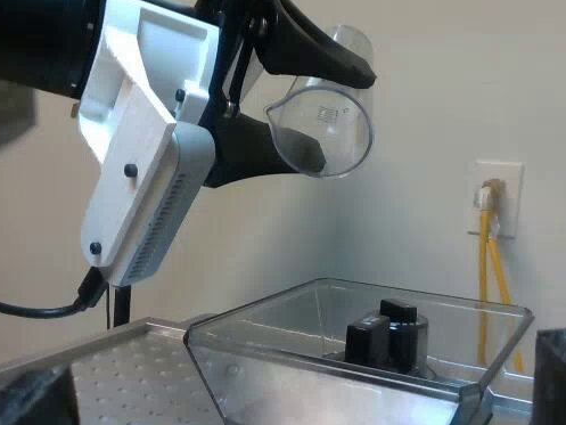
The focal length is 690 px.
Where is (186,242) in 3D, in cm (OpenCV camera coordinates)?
(-20.2, 6.2, 144.8)

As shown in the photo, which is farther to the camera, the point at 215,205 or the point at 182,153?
the point at 215,205

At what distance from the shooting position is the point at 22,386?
3.47 inches

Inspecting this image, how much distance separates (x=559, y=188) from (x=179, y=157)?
3.070 feet

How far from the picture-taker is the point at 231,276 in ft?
4.585

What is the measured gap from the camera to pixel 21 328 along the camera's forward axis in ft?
5.645

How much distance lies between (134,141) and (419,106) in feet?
3.144

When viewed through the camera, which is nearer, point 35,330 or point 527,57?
point 527,57

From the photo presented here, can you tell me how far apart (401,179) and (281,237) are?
0.870 ft

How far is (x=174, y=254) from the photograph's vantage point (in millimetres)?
1466

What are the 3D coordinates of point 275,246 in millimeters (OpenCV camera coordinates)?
(-15, 66, 1344)

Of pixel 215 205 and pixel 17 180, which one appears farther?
pixel 17 180

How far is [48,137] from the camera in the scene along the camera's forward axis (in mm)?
1623

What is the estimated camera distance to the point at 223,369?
1.002 ft

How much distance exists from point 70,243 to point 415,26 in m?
0.914

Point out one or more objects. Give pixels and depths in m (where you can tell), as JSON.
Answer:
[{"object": "wall socket", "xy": [494, 198], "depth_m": 1.100}, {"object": "measuring glass", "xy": [336, 121]}]

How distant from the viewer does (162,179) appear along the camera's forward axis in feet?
0.916

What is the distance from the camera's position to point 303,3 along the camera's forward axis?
1.283 meters
